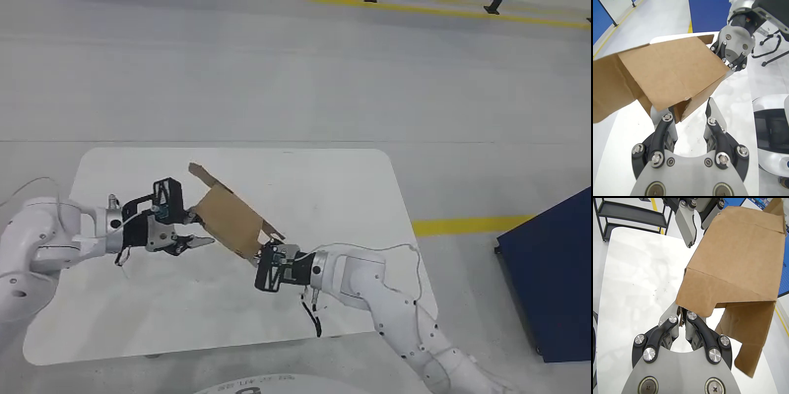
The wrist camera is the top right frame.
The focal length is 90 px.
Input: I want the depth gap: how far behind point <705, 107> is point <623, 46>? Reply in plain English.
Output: 162.1 cm.
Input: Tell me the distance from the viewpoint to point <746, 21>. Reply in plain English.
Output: Roughly 16.7 cm.
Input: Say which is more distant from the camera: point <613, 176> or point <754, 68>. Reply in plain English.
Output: It's point <754, 68>.
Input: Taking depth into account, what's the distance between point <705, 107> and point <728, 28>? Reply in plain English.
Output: My estimate is 26.0 cm.
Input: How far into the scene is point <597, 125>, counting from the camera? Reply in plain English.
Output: Depth: 119.1 cm.
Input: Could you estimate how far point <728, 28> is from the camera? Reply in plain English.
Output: I'd say 17.1 cm.
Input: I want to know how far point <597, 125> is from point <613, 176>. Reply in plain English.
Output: I get 141.7 cm.
